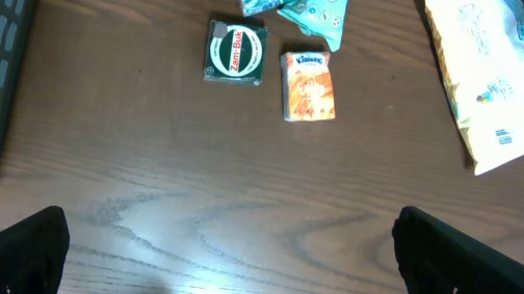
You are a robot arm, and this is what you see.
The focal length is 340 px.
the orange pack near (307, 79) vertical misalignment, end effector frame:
down by 5.8 centimeters
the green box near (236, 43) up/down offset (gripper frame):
down by 2.5 centimeters
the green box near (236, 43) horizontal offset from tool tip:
right by 0.8 centimeters
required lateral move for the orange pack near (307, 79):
right
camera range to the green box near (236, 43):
36.2 centimeters
